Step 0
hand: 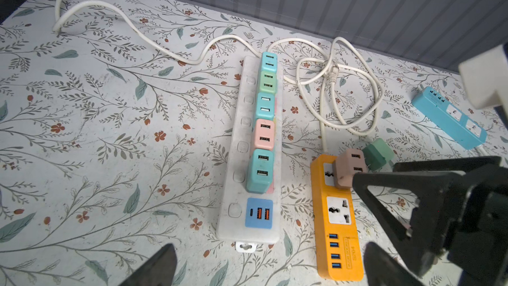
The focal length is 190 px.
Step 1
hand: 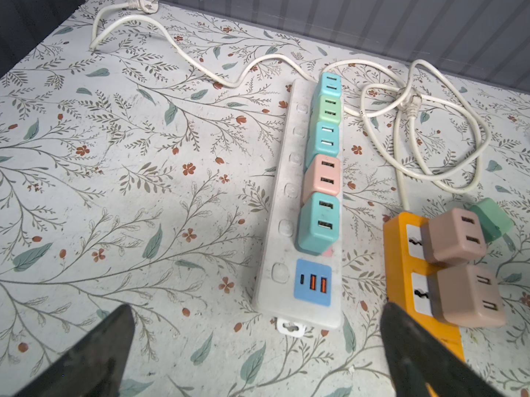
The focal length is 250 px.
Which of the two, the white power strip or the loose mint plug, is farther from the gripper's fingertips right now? the loose mint plug
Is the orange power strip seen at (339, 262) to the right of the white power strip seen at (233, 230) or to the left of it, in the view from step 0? right
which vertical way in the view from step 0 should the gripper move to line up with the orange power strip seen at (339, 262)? down
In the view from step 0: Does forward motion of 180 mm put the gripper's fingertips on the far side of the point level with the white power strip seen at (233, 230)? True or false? true
